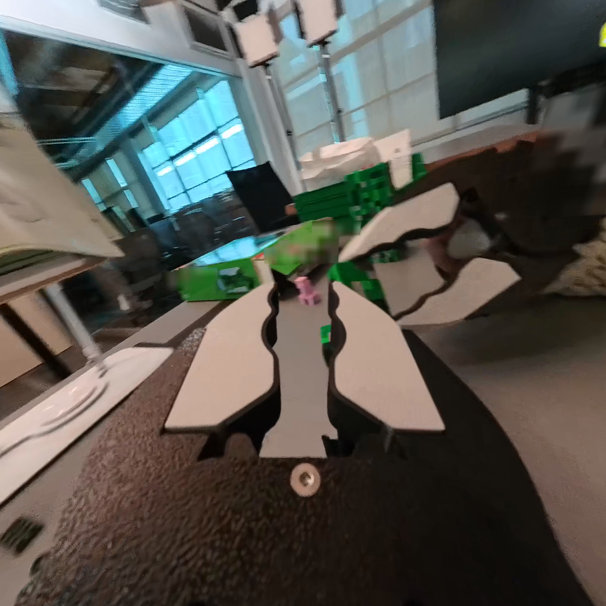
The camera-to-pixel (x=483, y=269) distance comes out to 6 inches.
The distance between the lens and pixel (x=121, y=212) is 196 inches.
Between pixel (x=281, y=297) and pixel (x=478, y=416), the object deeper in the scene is pixel (x=281, y=297).
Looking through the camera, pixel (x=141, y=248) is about 115 inches away.
